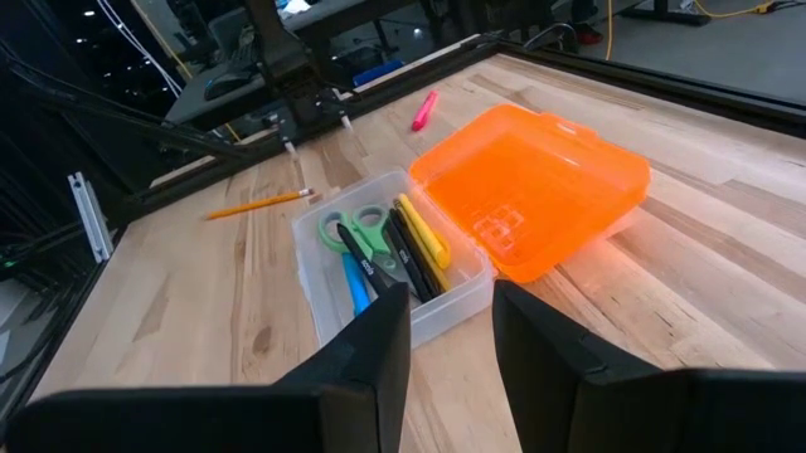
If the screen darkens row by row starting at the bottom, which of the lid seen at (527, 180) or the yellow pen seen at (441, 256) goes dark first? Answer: the yellow pen
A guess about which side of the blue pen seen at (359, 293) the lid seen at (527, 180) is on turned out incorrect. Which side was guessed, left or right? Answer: left
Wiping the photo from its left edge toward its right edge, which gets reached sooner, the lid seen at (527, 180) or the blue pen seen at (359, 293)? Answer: the blue pen
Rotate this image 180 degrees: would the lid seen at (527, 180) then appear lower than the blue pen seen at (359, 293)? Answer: yes
